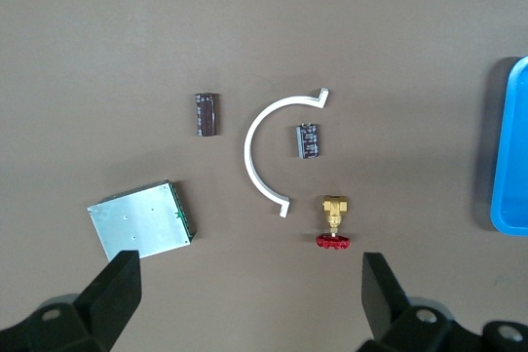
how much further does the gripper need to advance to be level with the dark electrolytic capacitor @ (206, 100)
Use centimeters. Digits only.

38.4

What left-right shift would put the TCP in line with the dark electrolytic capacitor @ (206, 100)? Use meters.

left: 0.089

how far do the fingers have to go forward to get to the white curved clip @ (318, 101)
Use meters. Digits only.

0.377

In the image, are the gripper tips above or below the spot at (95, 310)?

above

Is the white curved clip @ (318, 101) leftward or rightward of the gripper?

right

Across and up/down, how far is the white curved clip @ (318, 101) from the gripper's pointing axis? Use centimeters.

right: 7.0, up: 6.9

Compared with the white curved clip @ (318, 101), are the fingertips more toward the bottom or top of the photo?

bottom

